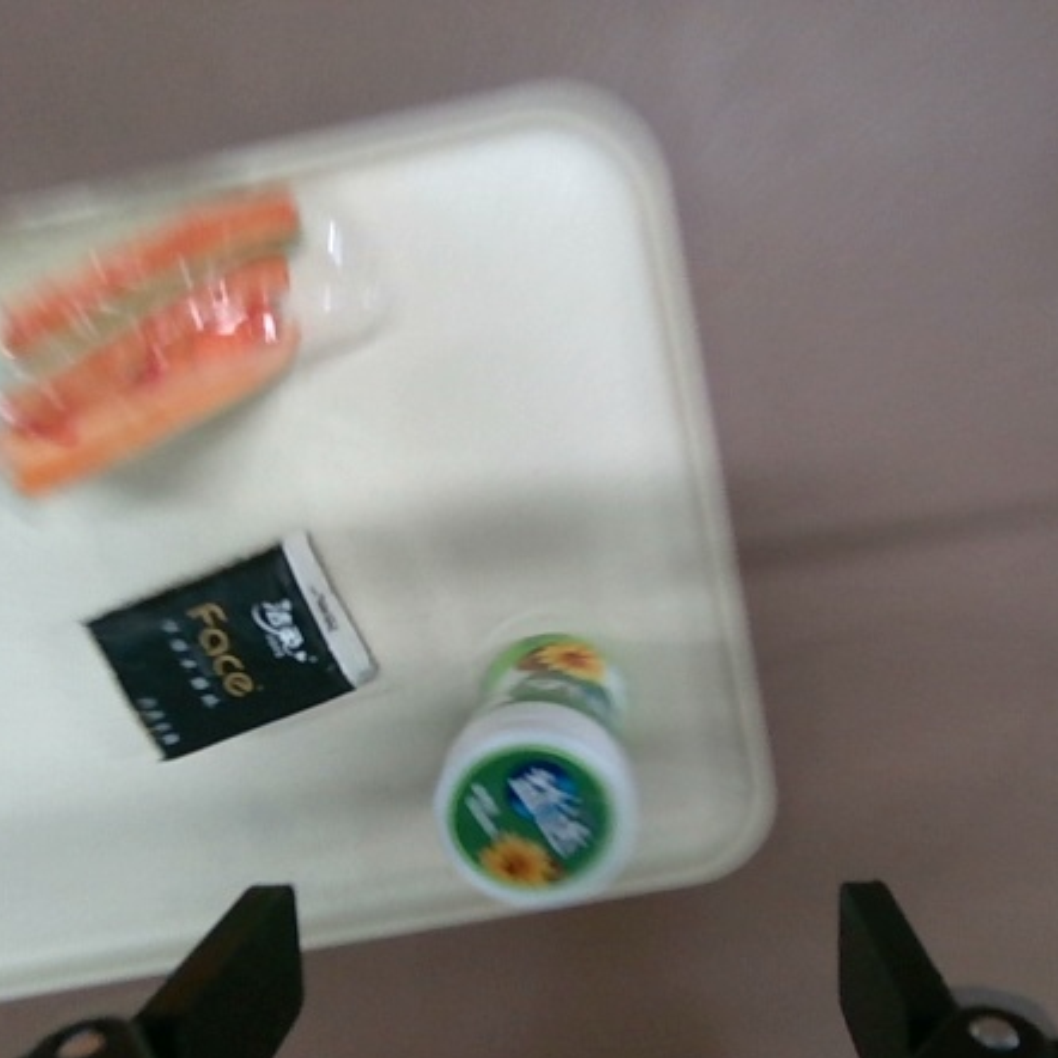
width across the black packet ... 2.0 inches
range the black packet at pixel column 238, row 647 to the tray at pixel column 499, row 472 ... 4.0 inches
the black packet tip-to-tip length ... 2.9 inches
